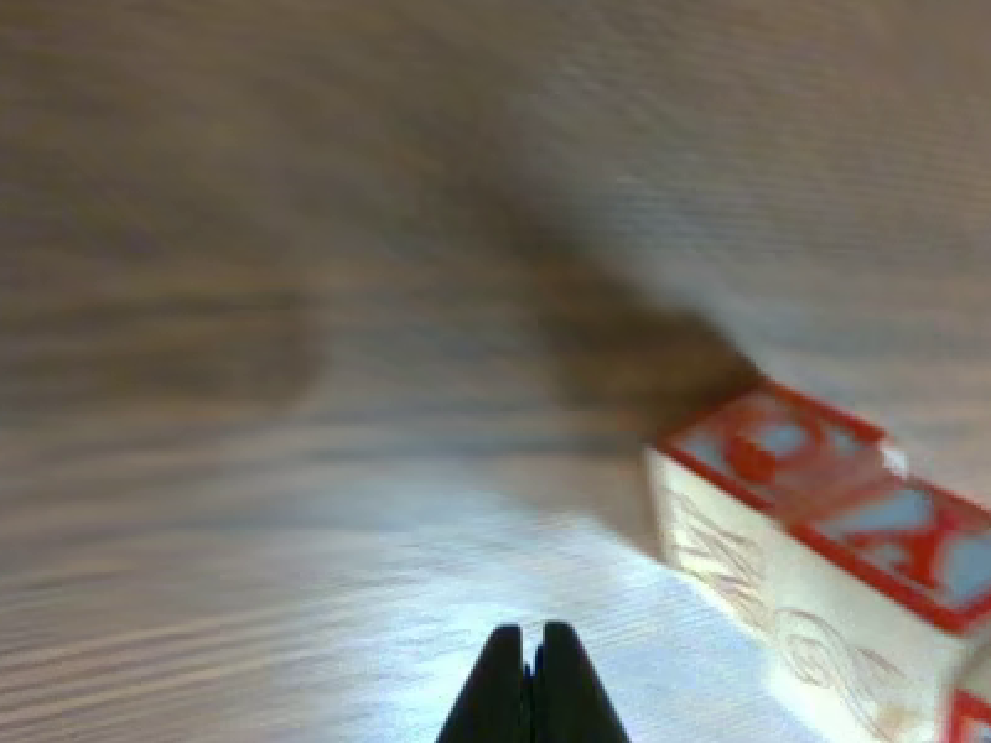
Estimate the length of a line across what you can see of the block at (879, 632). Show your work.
Real size ≈ 4.2 cm
Edge pixels: (819, 732), (960, 499)
Size in pixels = √((960 − 819)² + (732 − 499)²) = 272 px
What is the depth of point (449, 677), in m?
0.14
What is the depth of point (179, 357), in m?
0.10
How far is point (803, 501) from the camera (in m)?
0.12
